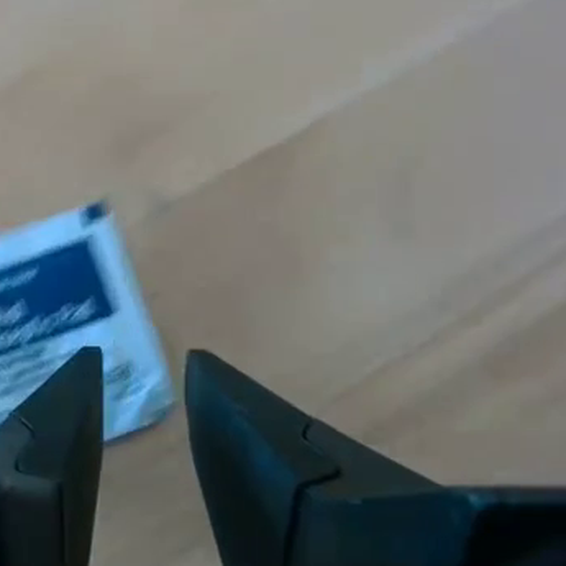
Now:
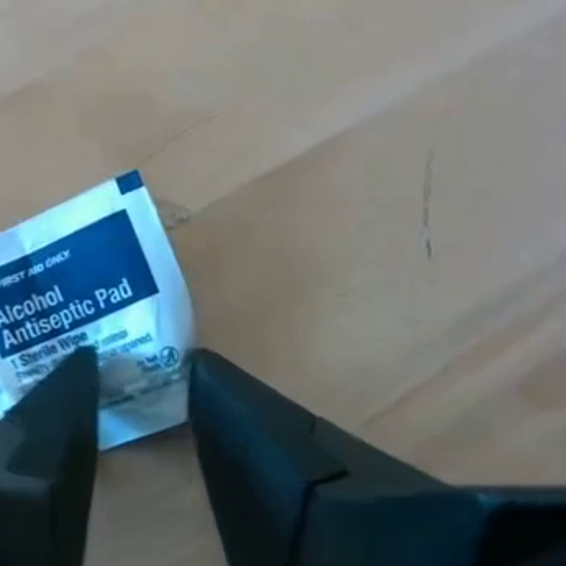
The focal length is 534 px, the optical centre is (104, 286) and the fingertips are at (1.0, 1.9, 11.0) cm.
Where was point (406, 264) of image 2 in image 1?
[391, 238]
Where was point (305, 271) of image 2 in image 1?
[287, 249]
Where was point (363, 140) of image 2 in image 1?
[348, 121]
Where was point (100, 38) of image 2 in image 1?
[84, 32]
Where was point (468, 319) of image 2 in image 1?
[451, 288]
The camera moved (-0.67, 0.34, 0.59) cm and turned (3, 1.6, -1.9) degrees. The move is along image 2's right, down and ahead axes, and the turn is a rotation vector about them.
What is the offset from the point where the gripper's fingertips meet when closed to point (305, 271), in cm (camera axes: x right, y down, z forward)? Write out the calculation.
In image 1: (287, 249)
Lens distortion: small
With the camera's turn undone = (287, 249) rotated by (-3, -1.6, 1.9) degrees = (271, 283)
Disparity in x = 271 - 305 = -34 px
Pixels from centre = 271 - 104 = 167 px
Depth = (focal length * move right - pixels from centre * move ahead) / disparity = (534 * (-0.67) - 167 * 0.59) / (-34) = (-357.78 - 98.53) / (-34) = -456.31 / (-34) = 13.4 cm
Right of the camera = (x - centre x) * depth / focal length = (305 - 104) * 13.4 / 534 = 5.0 cm
Down from the camera = (y - centre y) * depth / focal length = (271 - 286) * 13.4 / 534 = -0.4 cm
From the fingertips = (right, down, depth) - fingertips = (5.0, -0.4, 13.4) - (1.0, 1.9, 11.0) = (4.0, -2.3, 2.4) cm
Is that point where the fingertips would close? no
